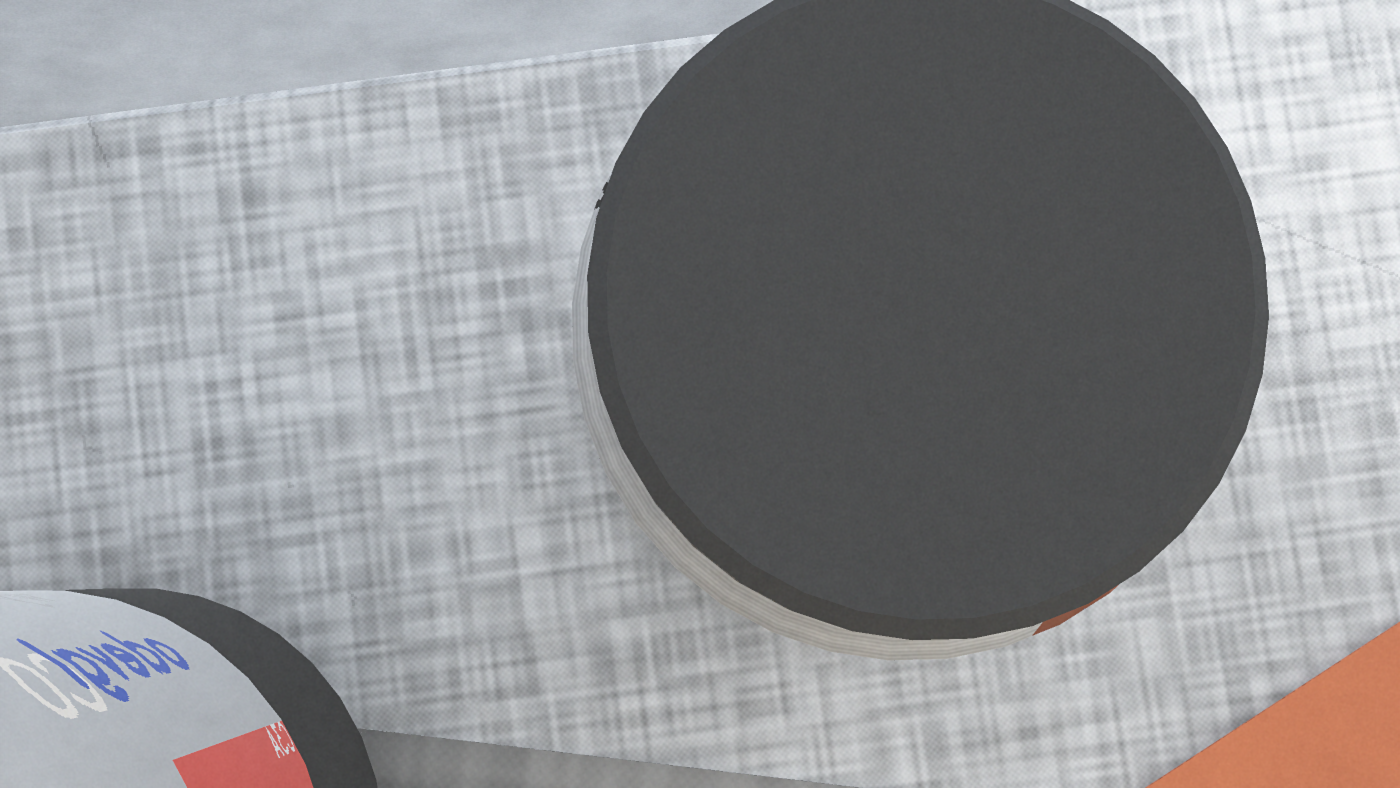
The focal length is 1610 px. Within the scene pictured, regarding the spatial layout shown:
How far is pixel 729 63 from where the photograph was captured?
15.6 centimetres

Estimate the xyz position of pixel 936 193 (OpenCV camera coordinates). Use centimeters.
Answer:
(2.3, -1.9, 15.5)

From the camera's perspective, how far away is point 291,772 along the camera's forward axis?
226mm

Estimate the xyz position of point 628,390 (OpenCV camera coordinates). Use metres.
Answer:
(-0.007, 0.000, 0.152)

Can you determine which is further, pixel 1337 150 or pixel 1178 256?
pixel 1337 150

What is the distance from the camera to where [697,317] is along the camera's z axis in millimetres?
153

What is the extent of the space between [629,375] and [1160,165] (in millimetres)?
55

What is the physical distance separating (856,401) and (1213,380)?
0.034m

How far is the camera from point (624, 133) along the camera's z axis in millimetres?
286

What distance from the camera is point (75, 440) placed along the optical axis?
0.280 metres

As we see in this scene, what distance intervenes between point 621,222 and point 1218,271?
5.7 centimetres

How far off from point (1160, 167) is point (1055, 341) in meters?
0.020

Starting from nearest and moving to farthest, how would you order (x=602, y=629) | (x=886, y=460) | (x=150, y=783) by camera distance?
(x=886, y=460) < (x=150, y=783) < (x=602, y=629)

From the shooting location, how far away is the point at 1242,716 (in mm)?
275

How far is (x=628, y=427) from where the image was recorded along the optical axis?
0.153m

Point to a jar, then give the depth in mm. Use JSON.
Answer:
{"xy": [919, 319], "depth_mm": 153}

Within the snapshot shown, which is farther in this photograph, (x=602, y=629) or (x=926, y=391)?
(x=602, y=629)

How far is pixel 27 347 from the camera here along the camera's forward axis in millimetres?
282
